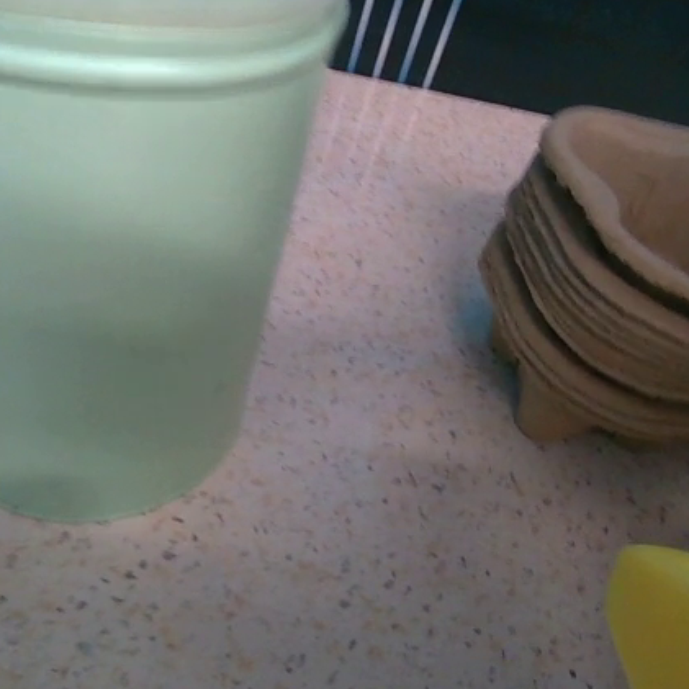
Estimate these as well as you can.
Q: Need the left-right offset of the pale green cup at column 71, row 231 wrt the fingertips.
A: My estimate is 3.9 cm to the left.
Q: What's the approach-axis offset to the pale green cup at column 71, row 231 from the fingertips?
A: 4.0 cm from the fingertips.
